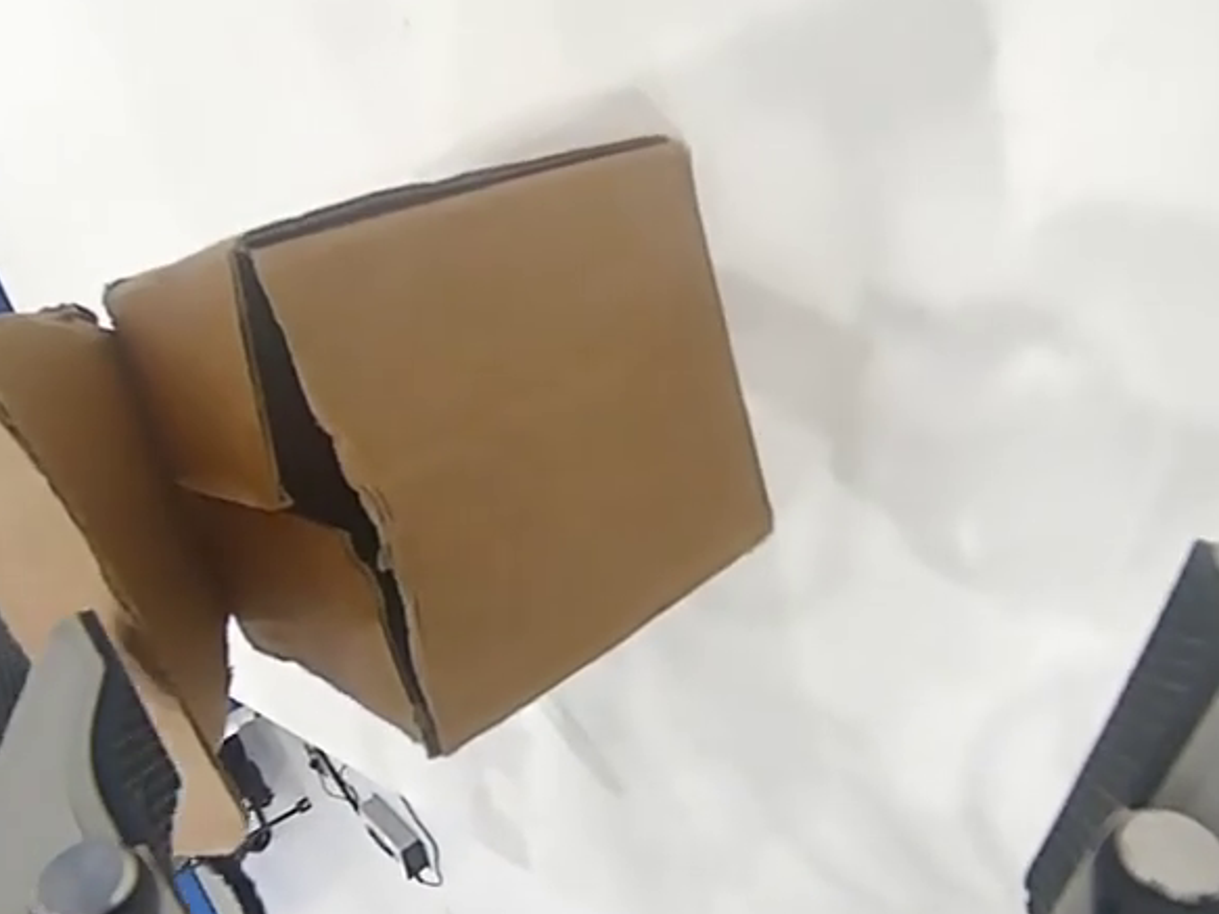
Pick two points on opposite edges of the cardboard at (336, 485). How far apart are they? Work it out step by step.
Real size ≈ 7.9 cm
Endpoints: (257, 234), (415, 736)
Size in pixels = sqrt((415 - 257)^2 + (736 - 234)^2) = 526 px
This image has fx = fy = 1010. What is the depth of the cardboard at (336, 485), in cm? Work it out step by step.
Distance = focal length * real size / size in pixels = 1010 * 7.9 / 526 = 15.2 cm
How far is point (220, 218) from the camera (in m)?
0.33
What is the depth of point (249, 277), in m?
0.14
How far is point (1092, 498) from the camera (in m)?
0.14
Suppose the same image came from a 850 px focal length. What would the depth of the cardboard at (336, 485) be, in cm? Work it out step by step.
Distance = focal length * real size / size in pixels = 850 * 7.9 / 526 = 12.8 cm
